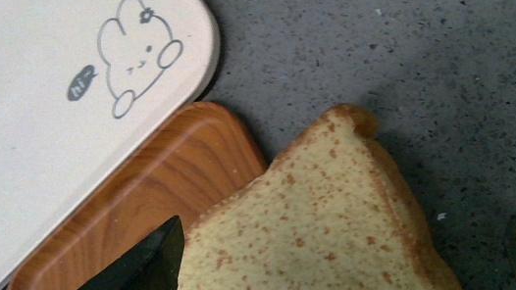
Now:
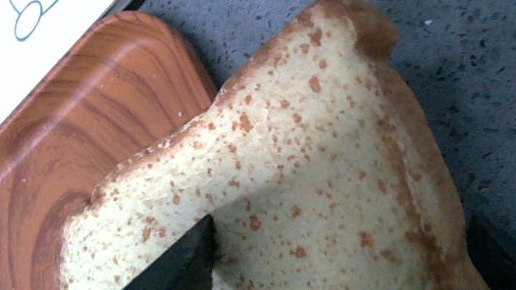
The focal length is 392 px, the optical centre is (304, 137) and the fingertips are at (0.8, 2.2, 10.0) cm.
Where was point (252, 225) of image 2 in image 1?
[298, 244]
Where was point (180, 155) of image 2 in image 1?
[245, 203]
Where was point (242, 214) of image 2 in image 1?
[290, 237]
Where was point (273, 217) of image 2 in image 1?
[311, 236]
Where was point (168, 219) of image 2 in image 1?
[233, 249]
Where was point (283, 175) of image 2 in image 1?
[317, 209]
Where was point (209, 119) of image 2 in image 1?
[266, 178]
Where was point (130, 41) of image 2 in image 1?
[200, 120]
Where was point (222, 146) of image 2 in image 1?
[275, 195]
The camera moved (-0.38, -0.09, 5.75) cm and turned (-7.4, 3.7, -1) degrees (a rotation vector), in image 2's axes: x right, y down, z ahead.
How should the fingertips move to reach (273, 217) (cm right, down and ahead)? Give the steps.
Same point in image 1: (311, 236)
Lens distortion: small
Without the rotation = (311, 236) rotated by (7.4, -3.7, 1) degrees = (285, 184)
Disparity in y = 184 - 217 = -33 px
Pixels from centre = 184 - 137 = 47 px
Depth = (focal length × move down - pixels from centre × move ahead) / disparity = (392 × (-0.09) - 47 × 5.75) / (-33) = (-35.28 - 270.25) / (-33) = -305.53 / (-33) = 9.3 cm
Right of the camera = (x - centre x) × depth / focal length = (273 - 304) × 9.3 / 392 = -0.7 cm
Down from the camera = (y - centre y) × depth / focal length = (217 - 137) × 9.3 / 392 = 1.9 cm
From the fingertips = (right, down, depth) - fingertips = (-0.7, 1.9, 9.3) - (0.8, 2.2, 10.0) = (-1.5, -0.3, -0.7) cm
Between the fingers? yes
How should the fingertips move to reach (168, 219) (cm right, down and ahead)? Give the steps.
Same point in image 1: (233, 249)
Lens distortion: small
Without the rotation = (233, 249) rotated by (7.4, -3.7, 1) degrees = (207, 196)
Disparity in x = 207 - 168 = 39 px
Pixels from centre = 207 - 304 = -97 px
Depth = (focal length × move right - pixels from centre × move ahead) / disparity = (392 × (-0.38) - (-97) × 5.75) / 39 = (-148.96 - (-557.75)) / 39 = 408.79 / 39 = 10.5 cm
Right of the camera = (x - centre x) × depth / focal length = (168 - 304) × 10.5 / 392 = -3.6 cm
Down from the camera = (y - centre y) × depth / focal length = (219 - 137) × 10.5 / 392 = 2.2 cm
From the fingertips = (right, down, depth) - fingertips = (-3.6, 2.2, 10.5) - (0.8, 2.2, 10.0) = (-4.4, 0.0, 0.5) cm
Between the fingers? maybe
